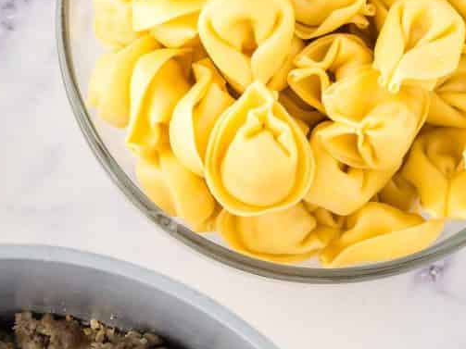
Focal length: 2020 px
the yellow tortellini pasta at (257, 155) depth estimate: 23 inches.
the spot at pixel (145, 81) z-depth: 24 inches.
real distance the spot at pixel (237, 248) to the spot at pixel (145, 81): 2 inches.
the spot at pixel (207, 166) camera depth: 24 inches.
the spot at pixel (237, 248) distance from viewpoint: 25 inches.
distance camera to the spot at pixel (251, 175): 23 inches.
